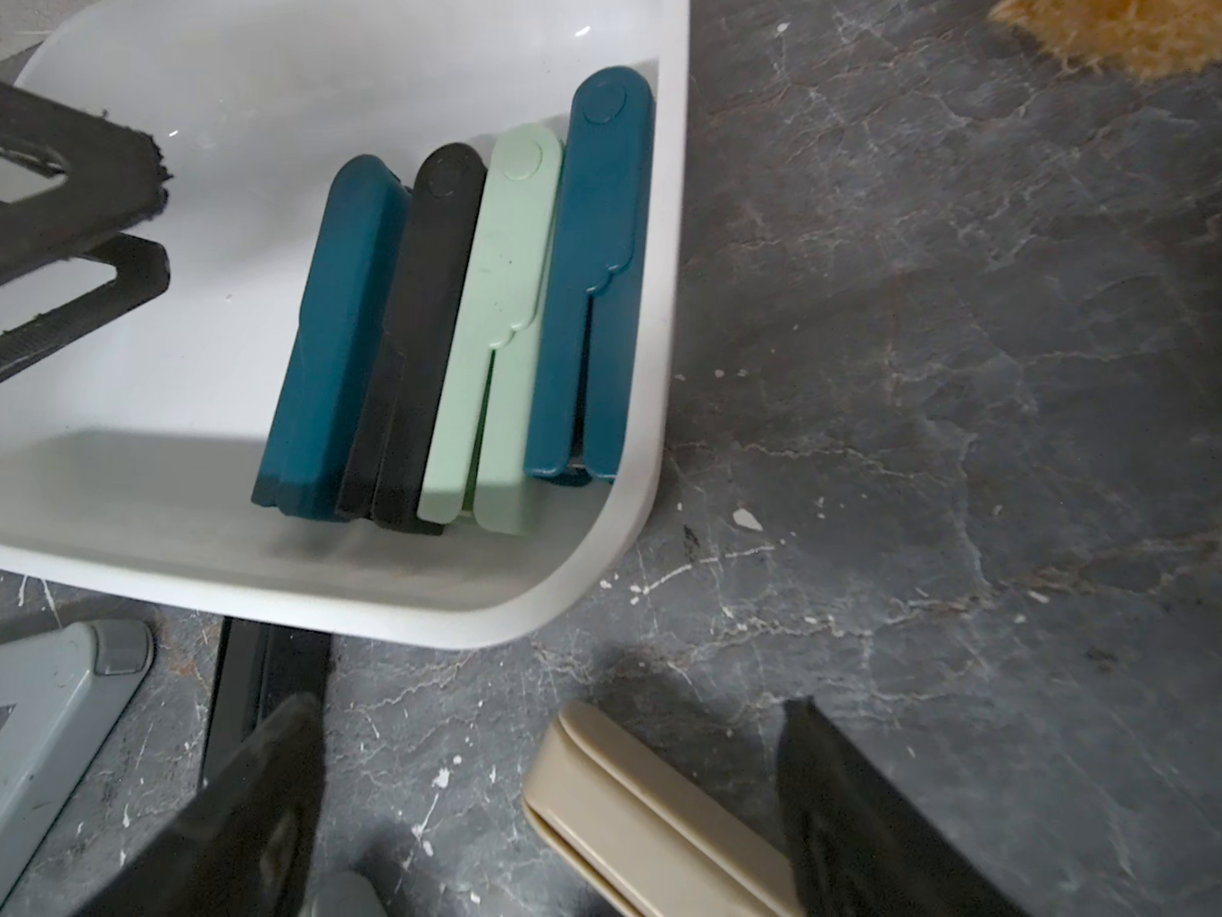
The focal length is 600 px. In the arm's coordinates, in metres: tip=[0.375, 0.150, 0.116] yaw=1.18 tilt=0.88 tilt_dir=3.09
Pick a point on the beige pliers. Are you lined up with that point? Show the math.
Beige pliers: at (648, 813)
Spot straight below the gripper: (685, 674)
Gap right in the image ≈ -0.005 m
Gap up in the image ≈ -0.028 m
Image right, in the arm's axes = (cos(yaw), sin(yaw)) = (cos(1.18), sin(1.18)) = (0.381, 0.925)
Image up, in the arm's axes = (-sin(yaw), cos(yaw)) = (-0.925, 0.381)
Move = gap right · image right + gap up · image up = -0.005 · (0.381, 0.925) + (-0.028) · (-0.925, 0.381) = (0.024, -0.015) m
Target = tip + move = (0.375, 0.150) + (0.024, -0.015) = (0.399, 0.135) m
Length of the move = √(0.024² + (-0.015)²) = 0.028 m
Lined up (within 0.02 m)? 0.028 ≥ 0.02, so no
